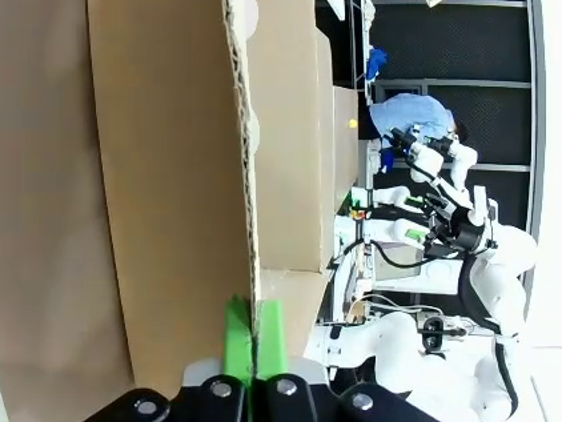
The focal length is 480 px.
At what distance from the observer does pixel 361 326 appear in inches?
50.66

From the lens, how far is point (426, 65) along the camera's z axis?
15.124ft

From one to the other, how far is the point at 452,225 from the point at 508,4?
4297mm

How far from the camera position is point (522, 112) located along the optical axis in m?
4.518

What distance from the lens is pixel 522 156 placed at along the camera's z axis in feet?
15.277

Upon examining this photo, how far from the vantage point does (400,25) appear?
4.545 meters

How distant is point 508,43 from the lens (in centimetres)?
433.7

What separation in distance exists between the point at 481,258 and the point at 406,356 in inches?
14.05

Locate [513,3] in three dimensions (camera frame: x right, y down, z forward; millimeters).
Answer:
(2395, -2059, 4194)

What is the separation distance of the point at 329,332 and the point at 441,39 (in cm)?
409.3

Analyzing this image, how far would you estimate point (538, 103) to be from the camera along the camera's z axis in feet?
14.325

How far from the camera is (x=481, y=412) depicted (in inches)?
43.59

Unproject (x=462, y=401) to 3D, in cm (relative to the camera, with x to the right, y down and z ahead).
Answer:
(49.2, 50.4, 116.2)

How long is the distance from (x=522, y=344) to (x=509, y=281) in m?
0.190

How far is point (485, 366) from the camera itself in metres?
1.150

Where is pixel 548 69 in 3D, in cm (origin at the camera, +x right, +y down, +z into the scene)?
(268.9, -137.0, 417.6)
